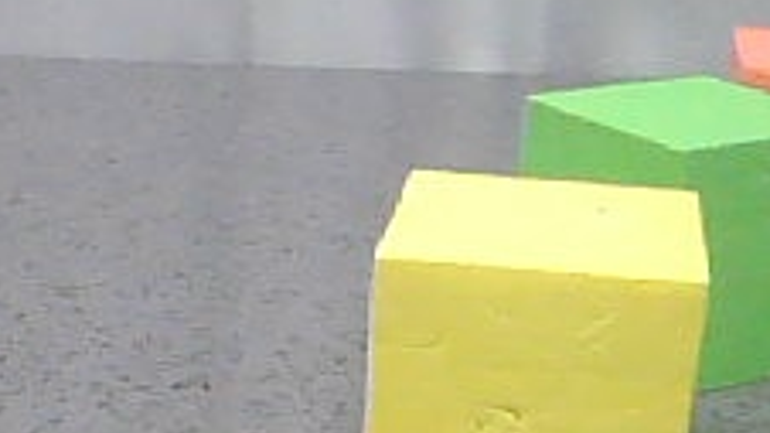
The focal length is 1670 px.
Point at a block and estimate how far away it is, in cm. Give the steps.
Position in the image: (536, 315)
Edge pixels: (370, 360), (692, 389)
Span in pixels = √((692 - 370)² + (389 - 360)²) = 323 px
True span ≈ 5.9 cm
Distance from the camera = focal length × true span / span in pixels = 1670 × 5.9 / 323 = 30.5 cm
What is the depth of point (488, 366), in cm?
30.9
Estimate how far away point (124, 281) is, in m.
0.477
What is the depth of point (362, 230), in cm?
52.5
